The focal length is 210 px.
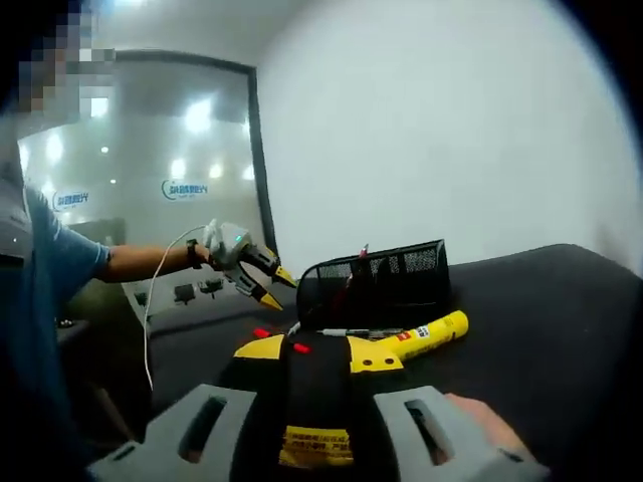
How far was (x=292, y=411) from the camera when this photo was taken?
0.426ft

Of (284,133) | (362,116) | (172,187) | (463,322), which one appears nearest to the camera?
(463,322)

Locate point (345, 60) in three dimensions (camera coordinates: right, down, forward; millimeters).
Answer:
(113, -791, 676)

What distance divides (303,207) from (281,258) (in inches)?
13.11

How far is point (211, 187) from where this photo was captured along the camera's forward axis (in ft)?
3.19

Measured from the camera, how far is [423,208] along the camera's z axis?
0.58 metres

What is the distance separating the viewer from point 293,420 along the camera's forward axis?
0.12 m

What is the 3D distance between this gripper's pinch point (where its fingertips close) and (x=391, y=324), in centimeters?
18.2

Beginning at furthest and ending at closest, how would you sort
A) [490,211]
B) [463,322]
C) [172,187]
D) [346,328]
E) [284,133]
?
[284,133], [172,187], [490,211], [346,328], [463,322]

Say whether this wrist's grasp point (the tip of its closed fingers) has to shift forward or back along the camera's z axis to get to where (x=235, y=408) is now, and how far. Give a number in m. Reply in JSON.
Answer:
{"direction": "back", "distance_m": 0.082}

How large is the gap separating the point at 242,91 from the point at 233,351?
5.147 ft

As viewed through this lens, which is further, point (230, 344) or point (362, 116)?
point (362, 116)

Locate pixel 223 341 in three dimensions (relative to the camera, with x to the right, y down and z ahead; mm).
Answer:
(-168, 178, 314)

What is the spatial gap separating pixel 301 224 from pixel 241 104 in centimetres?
96.3

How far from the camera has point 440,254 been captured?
0.25m

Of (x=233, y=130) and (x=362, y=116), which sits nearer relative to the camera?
(x=362, y=116)

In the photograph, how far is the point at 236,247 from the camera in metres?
0.33

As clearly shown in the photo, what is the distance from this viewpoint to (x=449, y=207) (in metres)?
0.52

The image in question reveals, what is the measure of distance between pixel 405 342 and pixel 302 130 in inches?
38.63

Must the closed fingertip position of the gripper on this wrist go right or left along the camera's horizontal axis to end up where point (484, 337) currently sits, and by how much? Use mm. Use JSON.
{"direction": "right", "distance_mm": 157}

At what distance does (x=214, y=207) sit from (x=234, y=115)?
642 mm

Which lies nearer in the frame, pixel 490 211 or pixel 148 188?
pixel 490 211

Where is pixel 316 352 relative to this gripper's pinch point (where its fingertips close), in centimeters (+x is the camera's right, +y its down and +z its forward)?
(-1.4, 8.5, 11.1)

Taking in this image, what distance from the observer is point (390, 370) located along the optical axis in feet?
0.24

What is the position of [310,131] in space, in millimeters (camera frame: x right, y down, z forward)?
(-39, -500, 875)

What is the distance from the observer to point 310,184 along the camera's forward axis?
0.91 m

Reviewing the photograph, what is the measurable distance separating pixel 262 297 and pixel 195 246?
19.1cm
